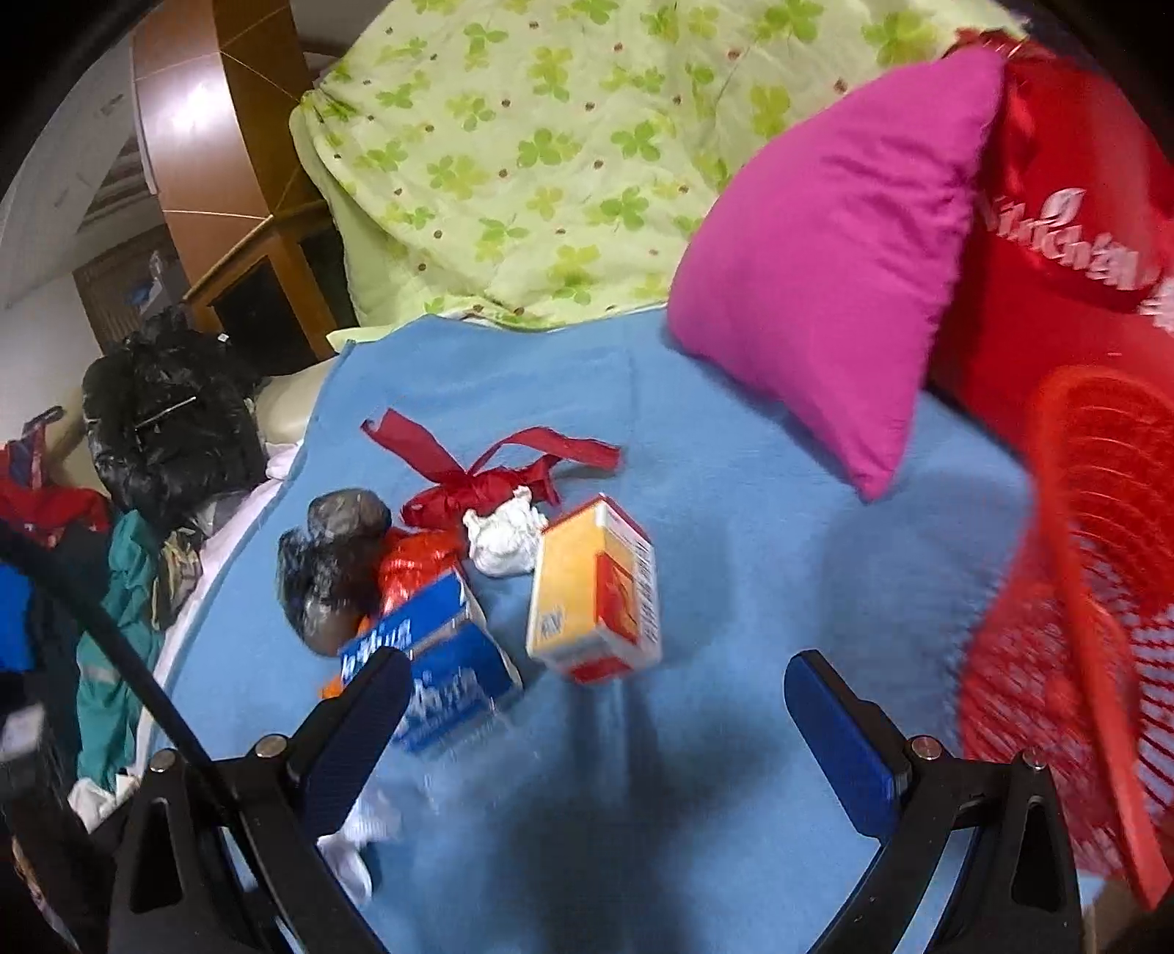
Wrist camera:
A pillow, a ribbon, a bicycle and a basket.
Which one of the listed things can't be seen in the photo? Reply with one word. Bicycle
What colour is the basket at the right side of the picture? The basket is red.
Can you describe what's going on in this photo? A gripper with two dark jaws is reaching over a soft covered surface scattered with small boxes, a ribbon and some crumpled items. A cushion and a plastic basket sit to the right, with a patterned cloth draped behind. Clothes are piled up on the left, and wooden furniture stands in the background.
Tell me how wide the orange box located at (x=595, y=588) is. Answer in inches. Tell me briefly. It measures about 2.6 inches.
